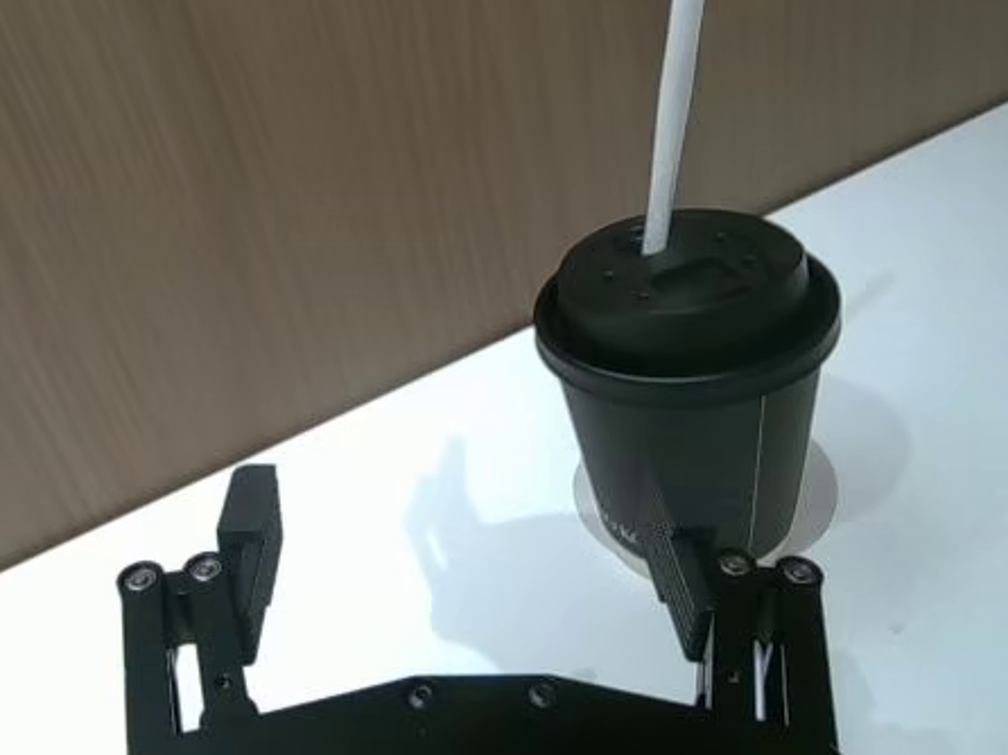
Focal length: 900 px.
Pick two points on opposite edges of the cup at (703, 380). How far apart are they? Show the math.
Physical size ≈ 7.2 cm
Opposite edges: (562, 378), (817, 383)
Size in pixels = √((817 - 562)² + (383 - 378)²) = 255 px
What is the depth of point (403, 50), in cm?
36.9
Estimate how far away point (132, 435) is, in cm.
38.3
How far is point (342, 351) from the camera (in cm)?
41.5
